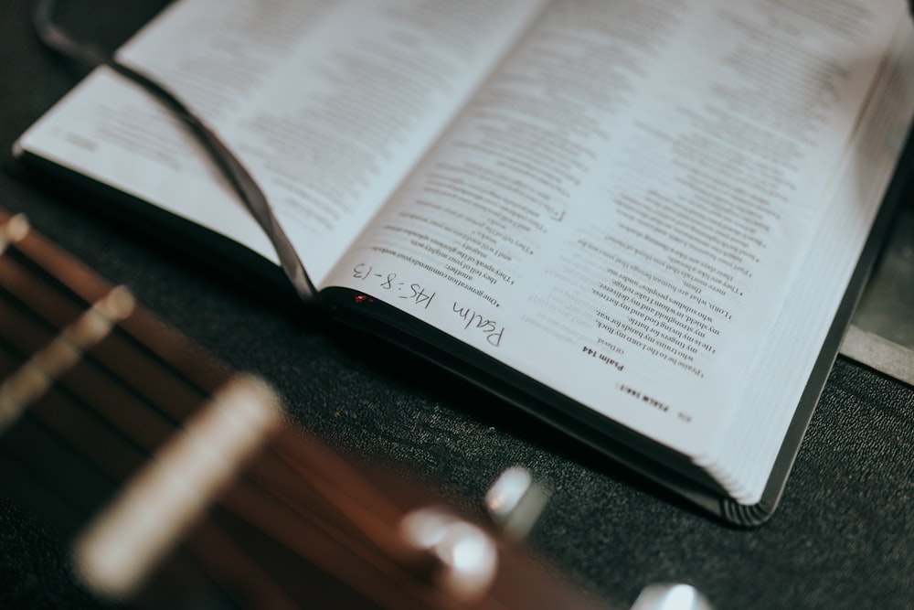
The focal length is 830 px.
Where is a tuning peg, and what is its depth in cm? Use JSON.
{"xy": [515, 502], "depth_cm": 18.0}
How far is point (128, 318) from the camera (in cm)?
20.7
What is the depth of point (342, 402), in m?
0.19
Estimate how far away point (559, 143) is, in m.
0.20
